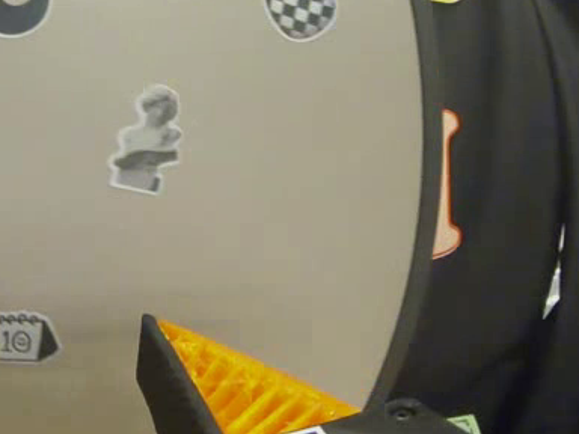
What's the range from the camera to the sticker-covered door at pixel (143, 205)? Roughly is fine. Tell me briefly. The sticker-covered door at pixel (143, 205) sits 26cm from the camera.
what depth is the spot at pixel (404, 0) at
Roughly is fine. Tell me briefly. The estimated depth of the spot at pixel (404, 0) from the camera is 29cm.
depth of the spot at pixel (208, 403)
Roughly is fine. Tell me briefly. The spot at pixel (208, 403) lies at roughly 12cm from the camera.
